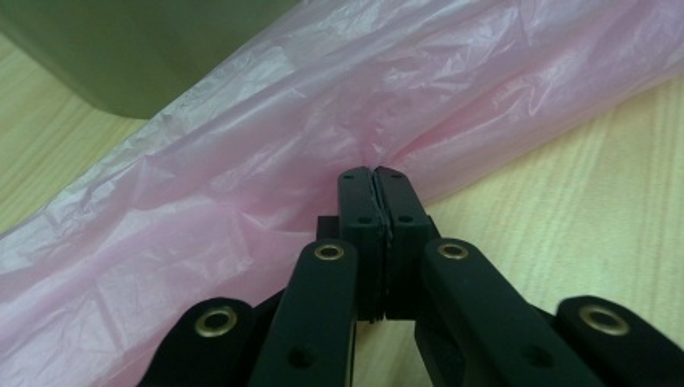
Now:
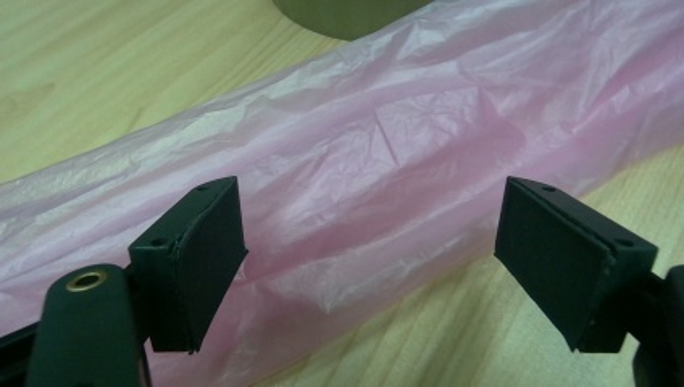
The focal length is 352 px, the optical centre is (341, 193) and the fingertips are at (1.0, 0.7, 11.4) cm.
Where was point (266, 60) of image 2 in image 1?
[45, 159]
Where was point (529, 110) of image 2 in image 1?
[301, 219]
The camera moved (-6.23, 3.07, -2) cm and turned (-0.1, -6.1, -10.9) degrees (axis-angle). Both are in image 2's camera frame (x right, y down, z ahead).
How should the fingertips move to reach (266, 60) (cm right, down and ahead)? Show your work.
In image 1: (45, 159)
Lens distortion: small
Corrected for the turn = (45, 159) rotated by (0.1, 6.1, 10.9) degrees = (114, 113)
Shift in x = 114 - 266 = -152 px
Pixels from centre = 114 - 341 = -227 px
Depth = (focal length · move right - pixels from centre · move ahead) / shift = (352 · (-6.23) - (-227) · (-2)) / (-152) = (-2192.96 - 454) / (-152) = -2646.96 / (-152) = 17.4 cm
Right of the camera = (x - centre x) · depth / focal length = (266 - 341) · 17.4 / 352 = -3.7 cm
Down from the camera = (y - centre y) · depth / focal length = (60 - 193) · 17.4 / 352 = -6.6 cm
Offset = (right, down, depth) - fingertips = (-3.7, -6.6, 17.4) - (1.0, 0.7, 11.4) = (-4.7, -7.3, 6.0) cm
Would the fingertips close on that exact spot? no
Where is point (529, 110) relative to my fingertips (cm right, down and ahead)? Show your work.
In image 1: (301, 219)
Lens distortion: small
Corrected for the turn = (301, 219) rotated by (0.1, 6.1, 10.9) degrees = (334, 214)
Shift in x = 334 - 529 = -195 px
Pixels from centre = 334 - 341 = -7 px
Depth = (focal length · move right - pixels from centre · move ahead) / shift = (352 · (-6.23) - (-7) · (-2)) / (-195) = (-2192.96 - 14) / (-195) = -2206.96 / (-195) = 11.3 cm
Right of the camera = (x - centre x) · depth / focal length = (529 - 341) · 11.3 / 352 = 6.0 cm
Down from the camera = (y - centre y) · depth / focal length = (110 - 193) · 11.3 / 352 = -2.7 cm
Offset = (right, down, depth) - fingertips = (6.0, -2.7, 11.3) - (1.0, 0.7, 11.4) = (5.0, -3.4, -0.1) cm
Would the fingertips close on that exact spot? no
